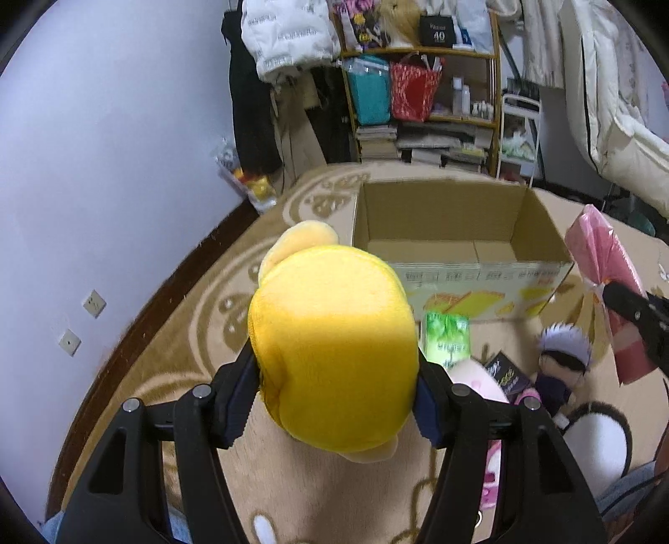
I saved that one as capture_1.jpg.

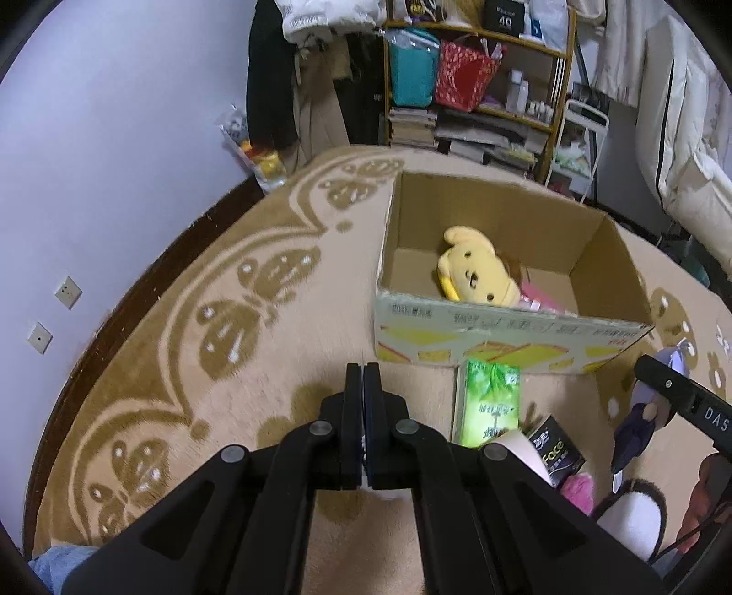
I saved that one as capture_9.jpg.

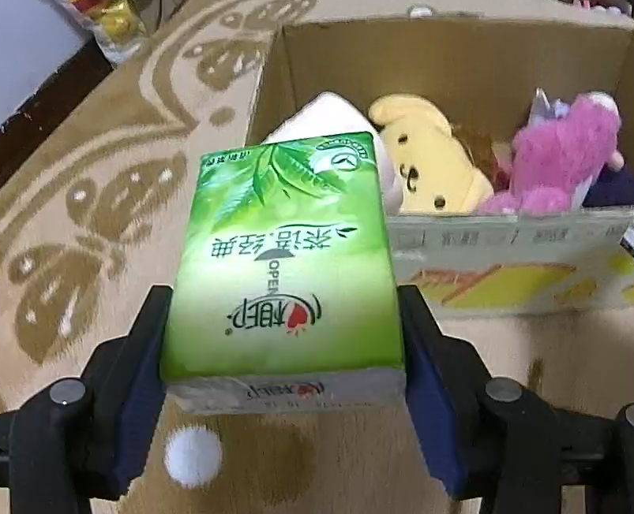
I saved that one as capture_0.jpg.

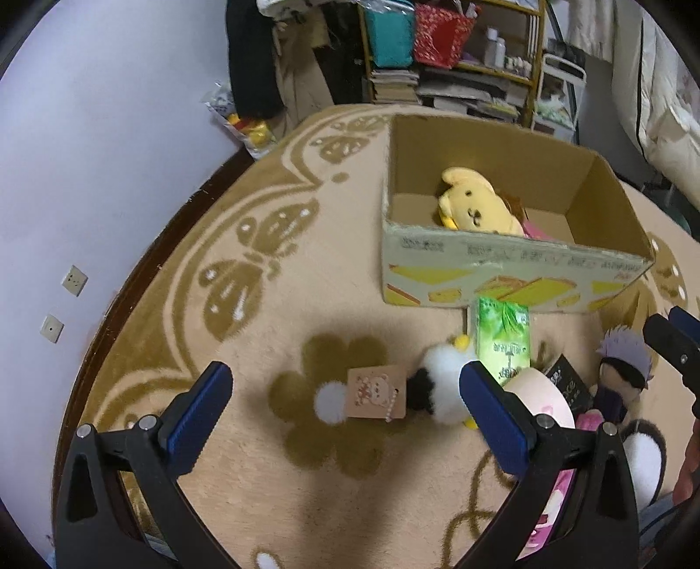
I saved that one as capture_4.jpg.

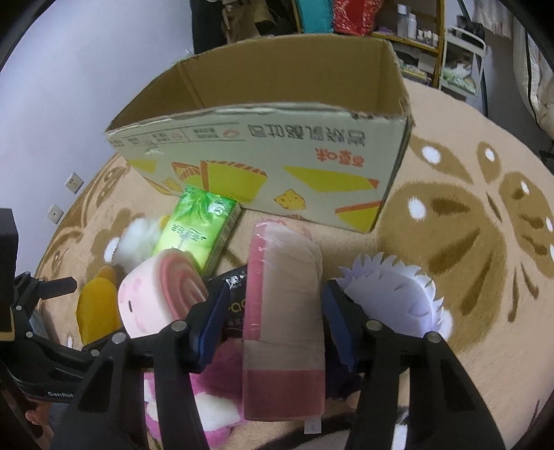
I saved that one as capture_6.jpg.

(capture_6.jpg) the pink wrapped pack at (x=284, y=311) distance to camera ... 11.3 centimetres
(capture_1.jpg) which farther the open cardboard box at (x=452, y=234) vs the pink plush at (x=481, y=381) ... The open cardboard box
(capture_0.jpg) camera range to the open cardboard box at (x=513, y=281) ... 24.0 centimetres
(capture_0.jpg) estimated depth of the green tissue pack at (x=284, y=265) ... 11.0 centimetres
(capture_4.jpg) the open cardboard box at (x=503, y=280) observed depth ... 17.7 centimetres
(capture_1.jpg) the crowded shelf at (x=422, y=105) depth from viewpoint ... 85.5 centimetres
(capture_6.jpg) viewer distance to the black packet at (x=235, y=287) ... 14.6 centimetres
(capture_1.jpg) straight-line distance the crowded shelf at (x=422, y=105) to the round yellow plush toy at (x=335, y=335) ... 111.7 centimetres
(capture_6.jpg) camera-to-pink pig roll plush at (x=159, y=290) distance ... 10.8 centimetres
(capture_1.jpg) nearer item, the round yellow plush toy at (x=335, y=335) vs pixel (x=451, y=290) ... The round yellow plush toy at (x=335, y=335)
